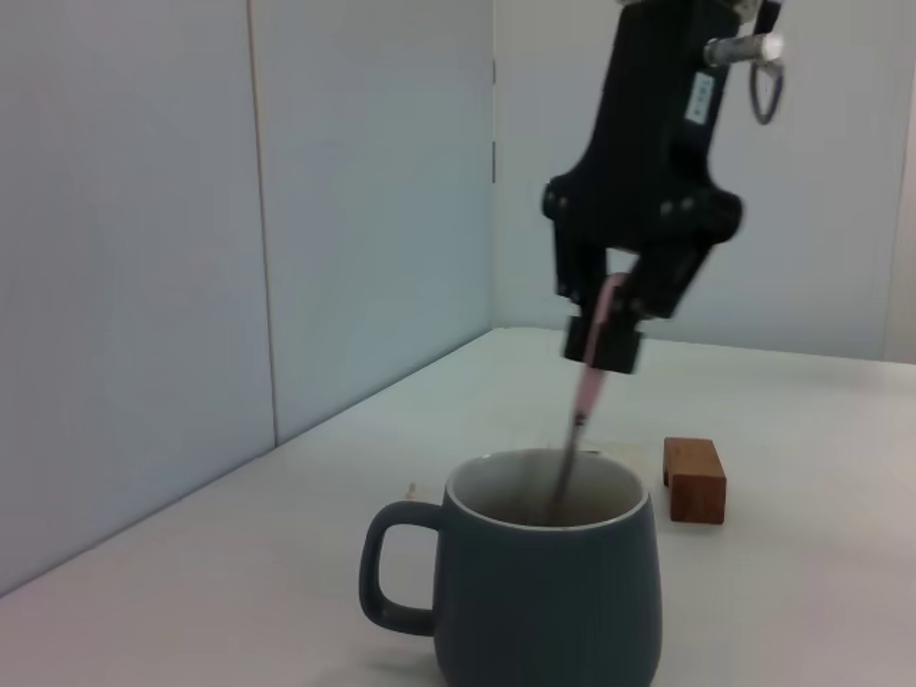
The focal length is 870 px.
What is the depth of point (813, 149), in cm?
84.3
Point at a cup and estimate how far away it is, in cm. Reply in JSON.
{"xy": [543, 587], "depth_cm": 31.0}
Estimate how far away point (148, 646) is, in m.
0.402
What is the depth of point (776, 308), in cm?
89.0
